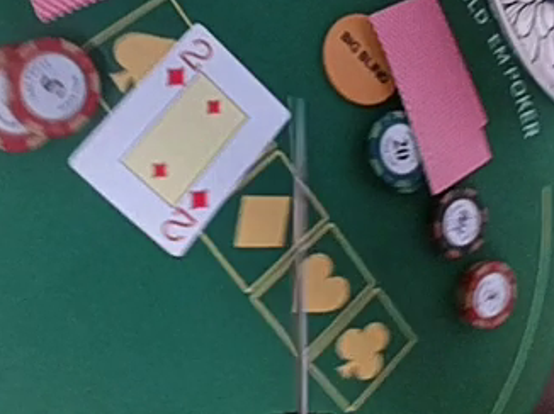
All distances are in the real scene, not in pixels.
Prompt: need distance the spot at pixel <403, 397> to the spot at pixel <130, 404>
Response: I'd say 152 millimeters.

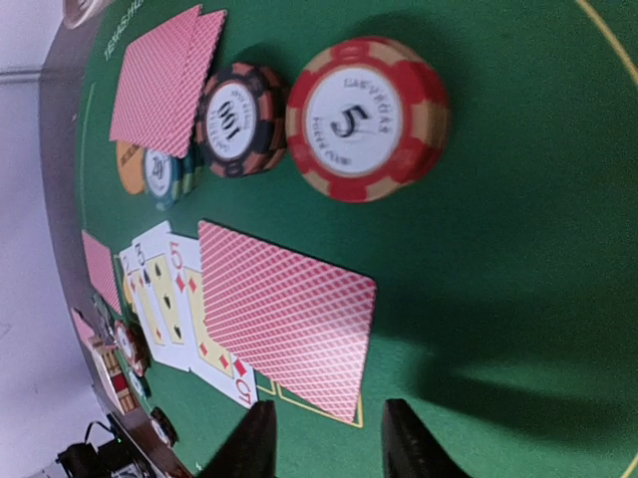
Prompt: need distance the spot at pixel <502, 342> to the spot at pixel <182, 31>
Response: I'd say 172 millimeters.

